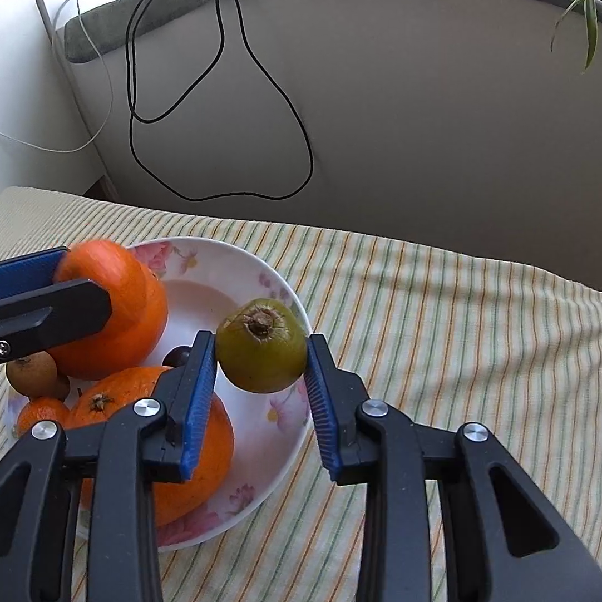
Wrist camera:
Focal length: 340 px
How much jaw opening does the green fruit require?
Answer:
3.1 centimetres.
